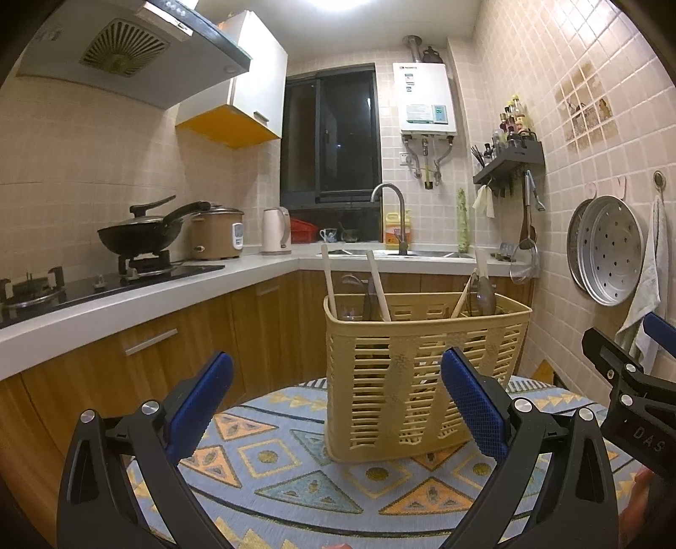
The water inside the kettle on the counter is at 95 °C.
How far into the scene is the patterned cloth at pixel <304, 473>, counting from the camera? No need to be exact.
about 18 cm
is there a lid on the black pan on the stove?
yes, it has a lid
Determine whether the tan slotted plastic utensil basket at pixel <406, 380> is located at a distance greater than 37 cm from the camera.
no
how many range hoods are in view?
just one
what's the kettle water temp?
95 °C
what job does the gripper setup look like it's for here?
It looks like handling utensils in the slotted basket on the table.
